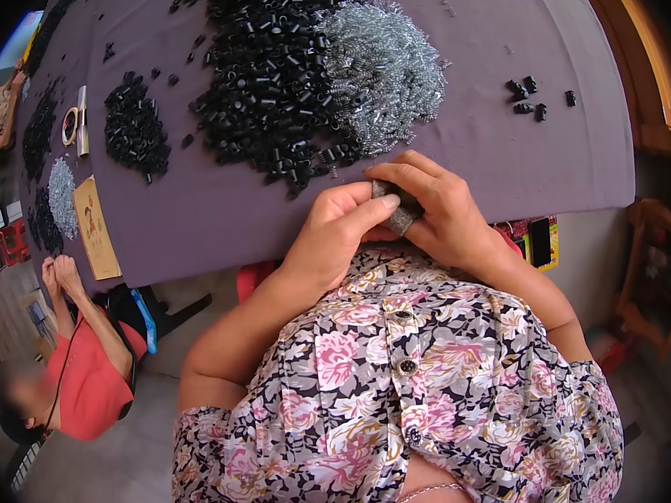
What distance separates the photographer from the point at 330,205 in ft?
0.724

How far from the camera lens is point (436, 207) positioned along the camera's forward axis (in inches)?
7.63

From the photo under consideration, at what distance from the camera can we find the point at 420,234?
8.65 inches

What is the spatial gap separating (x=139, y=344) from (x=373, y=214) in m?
0.826

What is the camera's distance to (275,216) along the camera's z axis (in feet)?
0.981

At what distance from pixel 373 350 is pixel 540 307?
208 mm

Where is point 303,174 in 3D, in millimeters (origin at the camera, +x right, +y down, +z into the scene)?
(-33, -80, 261)

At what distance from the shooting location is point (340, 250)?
0.676 ft

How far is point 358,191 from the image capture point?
227mm

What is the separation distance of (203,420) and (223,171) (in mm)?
274

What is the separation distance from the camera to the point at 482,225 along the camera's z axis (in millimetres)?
210

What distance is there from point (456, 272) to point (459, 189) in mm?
108

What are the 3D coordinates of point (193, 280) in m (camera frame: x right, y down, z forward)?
(-0.663, 0.127, 1.089)

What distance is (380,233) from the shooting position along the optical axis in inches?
10.84

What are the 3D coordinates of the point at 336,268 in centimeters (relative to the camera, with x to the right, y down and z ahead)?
(0.1, 1.4, 21.2)

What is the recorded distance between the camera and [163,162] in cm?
28.1

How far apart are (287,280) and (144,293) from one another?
79.0cm
